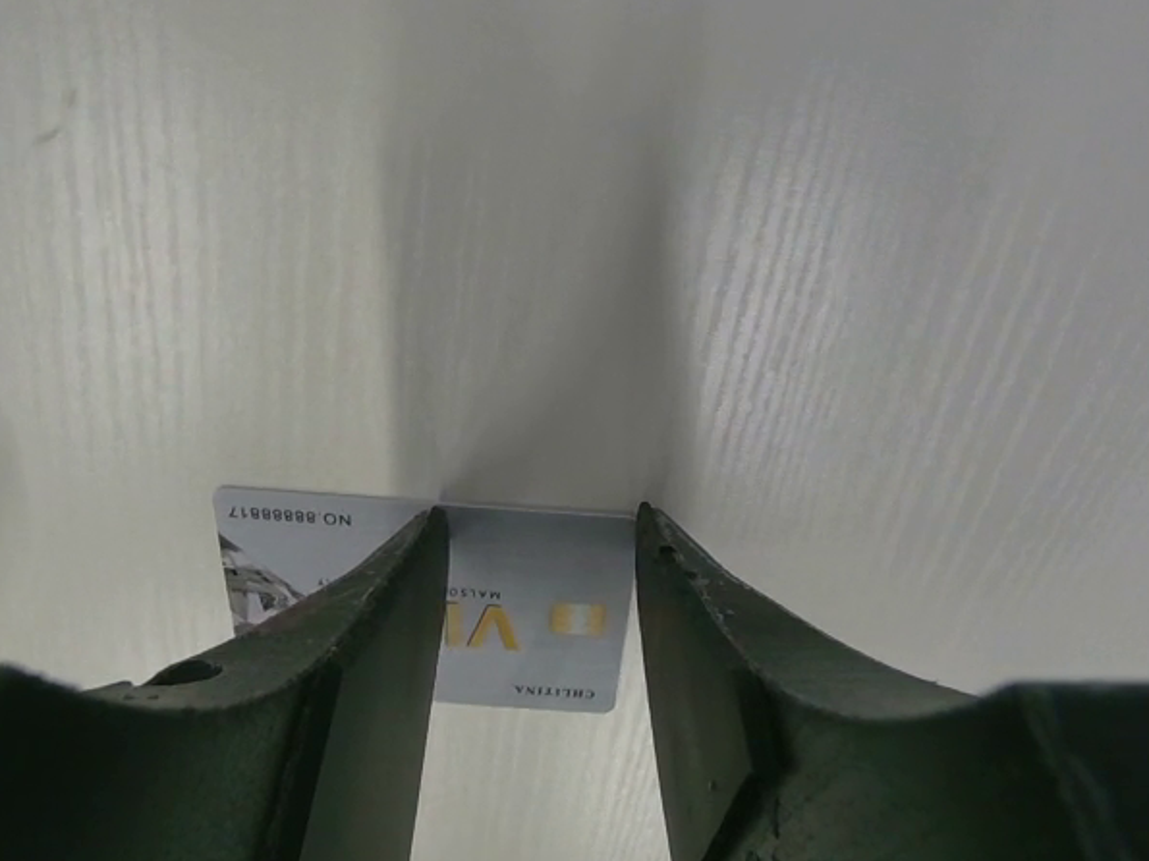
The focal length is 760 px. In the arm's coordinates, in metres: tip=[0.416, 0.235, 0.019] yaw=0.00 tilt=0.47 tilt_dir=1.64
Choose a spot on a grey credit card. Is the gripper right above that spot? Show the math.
Grey credit card: at (541, 580)
Going straight down, the gripper lands at: (540, 524)
Offset right in the picture ≈ 0.000 m
Offset up in the picture ≈ -0.013 m
Picture right, in the arm's axes = (cos(yaw), sin(yaw)) = (cos(0.00), sin(0.00)) = (1.000, 0.000)
Picture up, in the arm's axes = (-sin(yaw), cos(yaw)) = (0.000, 1.000)
Move = offset right · picture right + offset up · picture up = 0.000 · (1.000, 0.000) + (-0.013) · (0.000, 1.000) = (0.000, -0.013) m
Goal = tip + move = (0.416, 0.235) + (0.000, -0.013) = (0.416, 0.222) m
Length of the move = √(0.000² + (-0.013)²) = 0.013 m
Lined up (within 0.02 m)? 0.013 < 0.02, so yes
